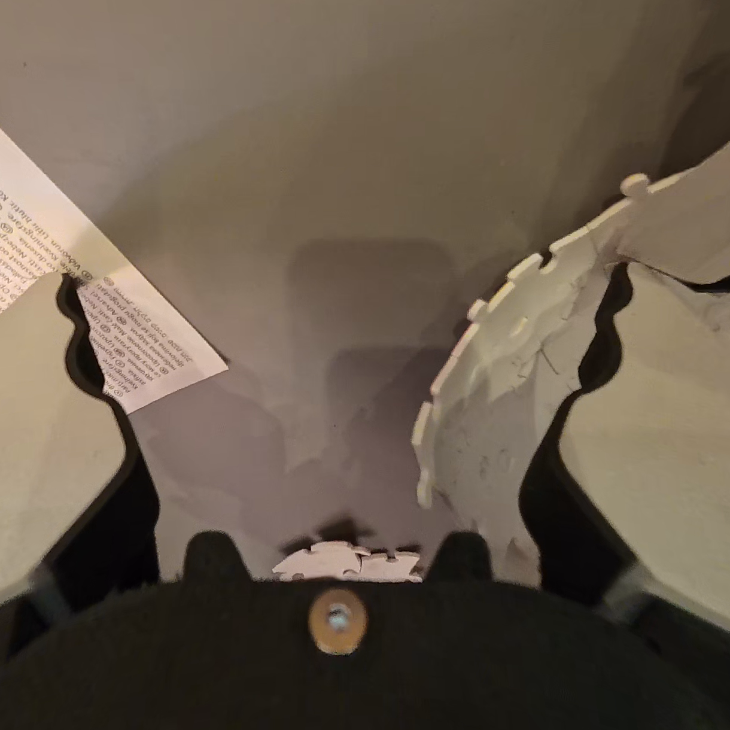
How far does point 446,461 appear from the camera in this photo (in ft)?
0.444

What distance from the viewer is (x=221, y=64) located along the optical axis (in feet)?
0.299

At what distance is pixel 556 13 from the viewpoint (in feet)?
0.292

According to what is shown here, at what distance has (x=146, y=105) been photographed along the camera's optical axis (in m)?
0.096

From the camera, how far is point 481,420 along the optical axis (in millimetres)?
141

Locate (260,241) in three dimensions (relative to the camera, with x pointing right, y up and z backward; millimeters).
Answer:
(-28, 33, -121)

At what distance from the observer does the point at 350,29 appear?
88 millimetres

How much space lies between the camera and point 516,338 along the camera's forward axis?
0.135 m

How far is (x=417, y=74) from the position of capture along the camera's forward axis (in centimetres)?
9.5

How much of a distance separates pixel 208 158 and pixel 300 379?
75 mm

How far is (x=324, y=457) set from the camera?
0.184 meters

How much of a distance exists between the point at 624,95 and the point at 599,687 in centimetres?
10.8

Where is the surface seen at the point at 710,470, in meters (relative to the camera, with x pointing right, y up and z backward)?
(0.048, -0.014, -0.074)

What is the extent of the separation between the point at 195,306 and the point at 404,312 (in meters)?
0.060

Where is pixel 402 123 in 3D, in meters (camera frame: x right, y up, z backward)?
(0.008, 0.056, -0.102)

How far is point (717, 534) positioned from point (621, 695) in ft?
0.092
